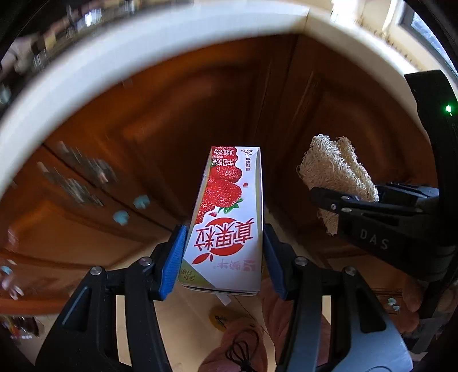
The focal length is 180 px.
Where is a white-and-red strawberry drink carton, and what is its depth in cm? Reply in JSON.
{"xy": [229, 226], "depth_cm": 11.4}
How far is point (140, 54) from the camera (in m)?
0.126
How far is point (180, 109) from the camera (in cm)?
24.7
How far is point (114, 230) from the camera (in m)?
0.398
